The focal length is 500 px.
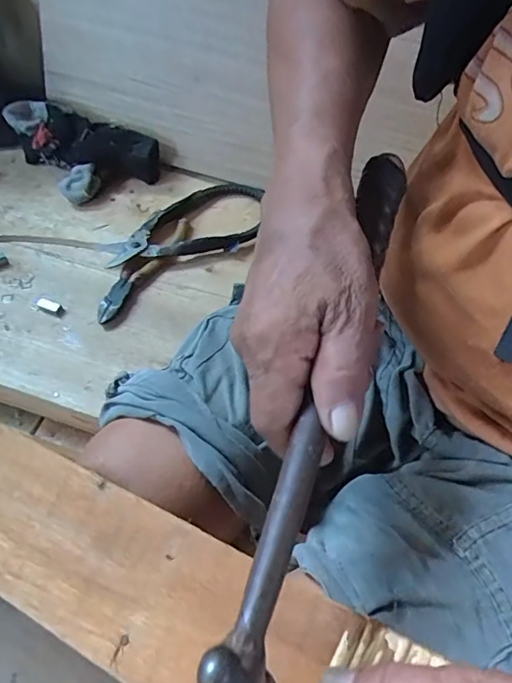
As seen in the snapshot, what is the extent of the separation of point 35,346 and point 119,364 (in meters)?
0.09

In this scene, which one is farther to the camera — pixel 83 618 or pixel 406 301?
pixel 406 301

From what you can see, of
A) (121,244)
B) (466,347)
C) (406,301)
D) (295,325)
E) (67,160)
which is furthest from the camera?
(67,160)

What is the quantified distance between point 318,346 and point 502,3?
17.8cm

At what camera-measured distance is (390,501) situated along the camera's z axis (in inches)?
12.23

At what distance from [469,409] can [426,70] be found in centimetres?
20.1

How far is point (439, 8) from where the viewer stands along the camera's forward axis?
0.23 meters

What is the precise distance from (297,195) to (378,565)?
0.654ft

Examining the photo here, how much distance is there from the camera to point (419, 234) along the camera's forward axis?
0.32 metres

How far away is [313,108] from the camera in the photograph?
266mm

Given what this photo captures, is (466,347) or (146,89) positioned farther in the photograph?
(146,89)

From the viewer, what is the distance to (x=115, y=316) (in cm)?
54.7

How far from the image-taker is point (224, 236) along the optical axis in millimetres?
596

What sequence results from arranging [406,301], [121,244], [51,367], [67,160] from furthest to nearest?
[67,160] → [121,244] → [51,367] → [406,301]

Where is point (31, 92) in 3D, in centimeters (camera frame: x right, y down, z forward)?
(-29.7, -33.0, 66.8)

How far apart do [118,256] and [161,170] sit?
0.521ft

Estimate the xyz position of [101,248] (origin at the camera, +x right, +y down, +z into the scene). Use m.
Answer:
(-0.181, -0.109, 0.590)

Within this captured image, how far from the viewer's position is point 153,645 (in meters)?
0.24

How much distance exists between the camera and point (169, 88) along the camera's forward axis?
1.988 ft

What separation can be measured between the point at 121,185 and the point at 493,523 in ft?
1.87

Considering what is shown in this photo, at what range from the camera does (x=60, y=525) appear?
0.921 ft

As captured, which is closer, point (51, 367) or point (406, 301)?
point (406, 301)

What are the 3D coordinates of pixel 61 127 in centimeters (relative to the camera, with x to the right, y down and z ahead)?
(-24.1, -26.5, 62.5)
